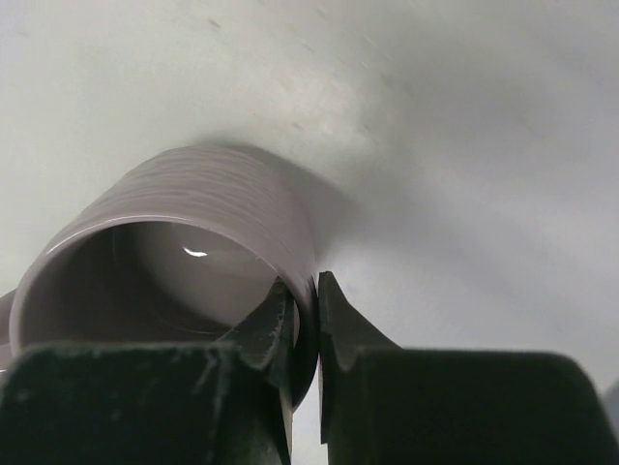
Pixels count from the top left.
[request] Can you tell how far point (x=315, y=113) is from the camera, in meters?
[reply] 0.183 m.
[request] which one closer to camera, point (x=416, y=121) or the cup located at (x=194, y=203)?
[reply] The cup located at (x=194, y=203).
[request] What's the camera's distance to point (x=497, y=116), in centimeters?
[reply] 16.9 cm.
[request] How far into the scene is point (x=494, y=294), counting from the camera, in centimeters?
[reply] 19.2 cm.
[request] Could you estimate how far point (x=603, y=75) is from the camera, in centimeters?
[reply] 15.7 cm.
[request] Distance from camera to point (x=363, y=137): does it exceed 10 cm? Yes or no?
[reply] Yes.
